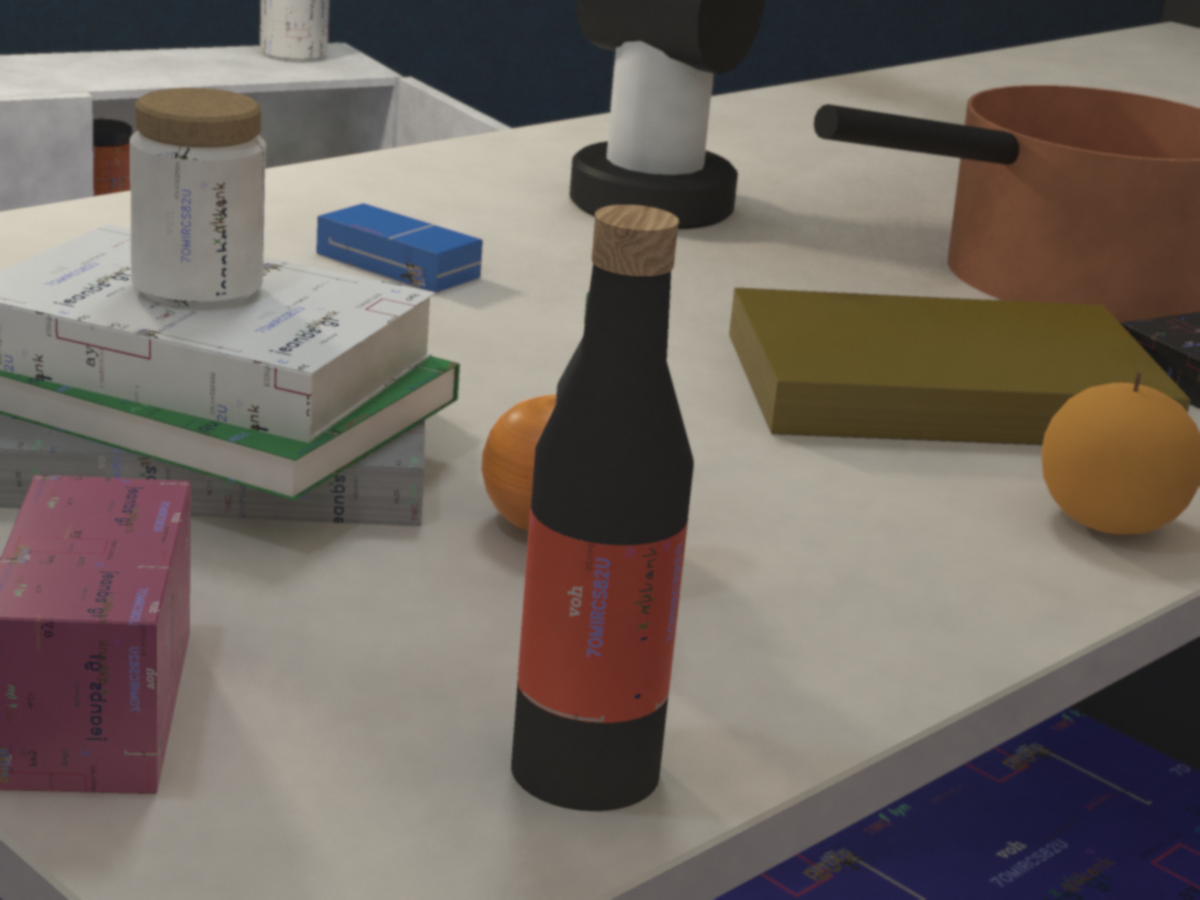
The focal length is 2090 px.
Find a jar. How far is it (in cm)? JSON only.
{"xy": [197, 197], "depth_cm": 100.9}
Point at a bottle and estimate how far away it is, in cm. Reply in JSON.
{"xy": [606, 538], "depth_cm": 76.5}
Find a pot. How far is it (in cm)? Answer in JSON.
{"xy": [1062, 195], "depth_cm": 138.5}
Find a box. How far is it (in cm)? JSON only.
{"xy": [93, 633], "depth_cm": 76.7}
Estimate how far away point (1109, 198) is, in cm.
137.5
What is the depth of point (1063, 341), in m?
1.267
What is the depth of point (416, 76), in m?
4.181
